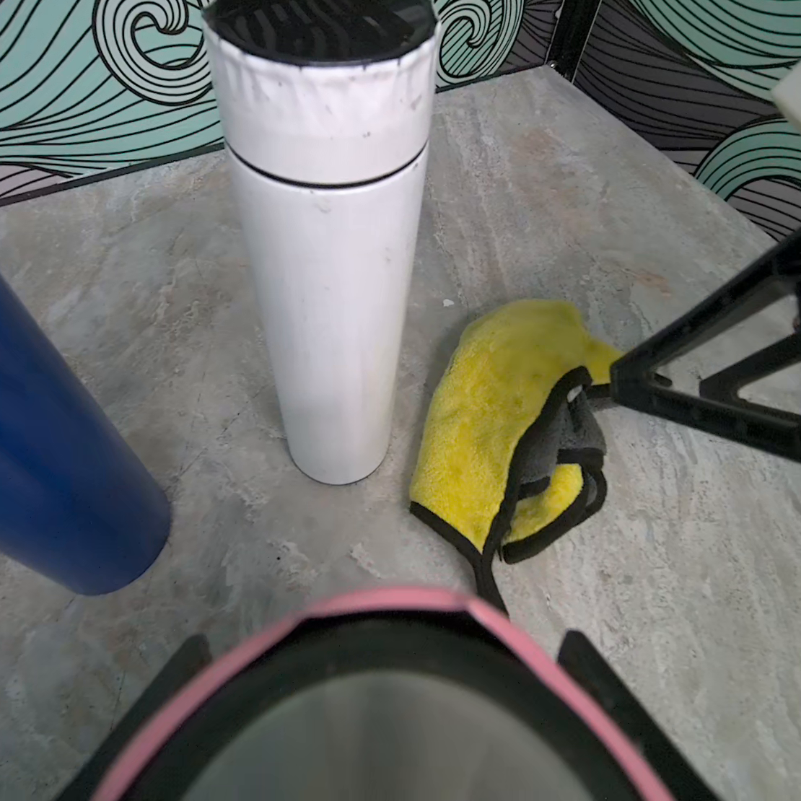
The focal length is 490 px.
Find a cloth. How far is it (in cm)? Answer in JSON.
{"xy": [507, 483], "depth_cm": 26.5}
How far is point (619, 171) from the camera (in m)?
0.495
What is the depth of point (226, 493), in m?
0.290
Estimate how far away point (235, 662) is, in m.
0.075
